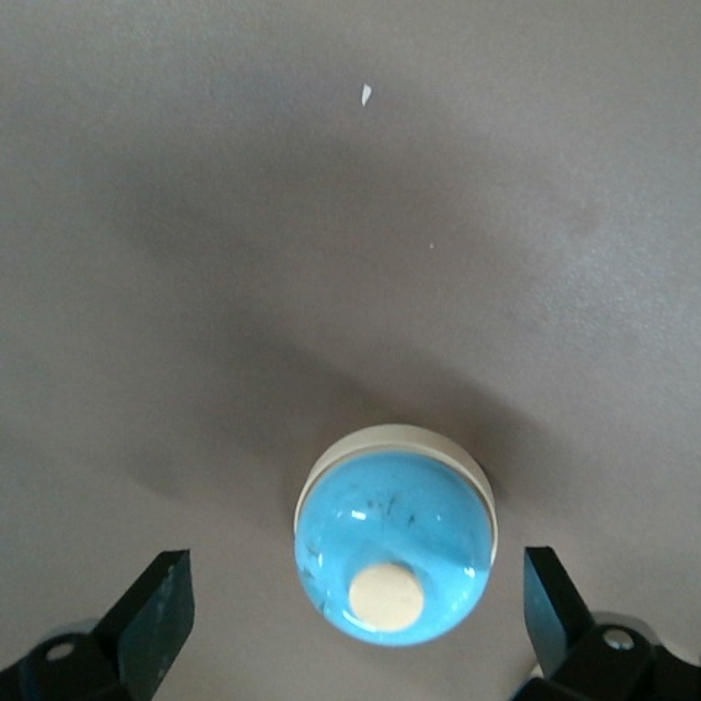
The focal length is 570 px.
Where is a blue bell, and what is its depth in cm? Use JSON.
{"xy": [393, 555], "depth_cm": 14.6}
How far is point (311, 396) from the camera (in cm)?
18.0
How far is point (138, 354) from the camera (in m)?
0.181
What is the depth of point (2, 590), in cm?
20.7
